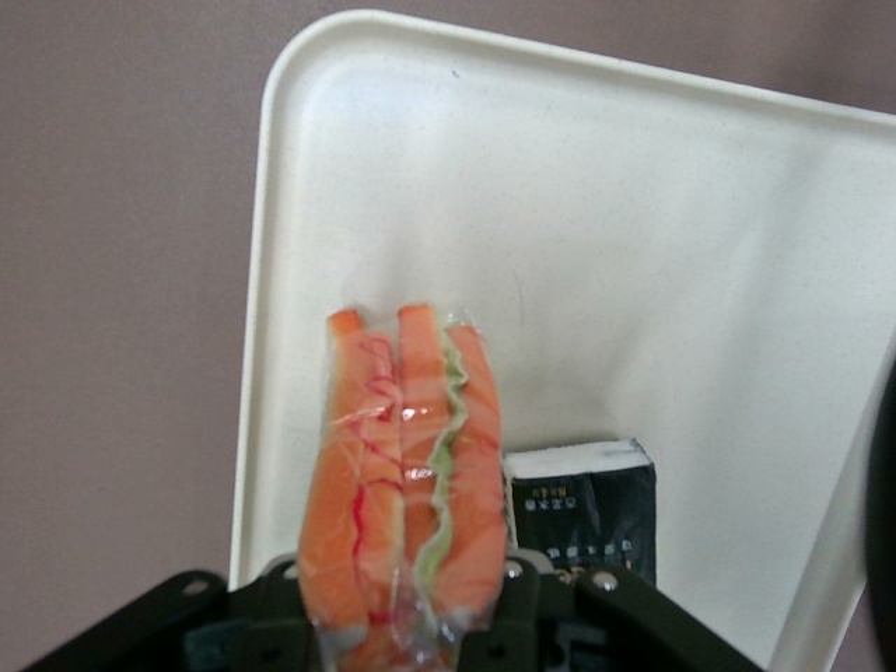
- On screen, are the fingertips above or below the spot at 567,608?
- above
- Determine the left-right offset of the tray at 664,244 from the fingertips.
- 8.7 cm right
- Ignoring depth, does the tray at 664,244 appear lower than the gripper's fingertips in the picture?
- no
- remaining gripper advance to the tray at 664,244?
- 5.4 cm
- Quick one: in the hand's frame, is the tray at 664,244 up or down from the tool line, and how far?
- 8.1 cm up
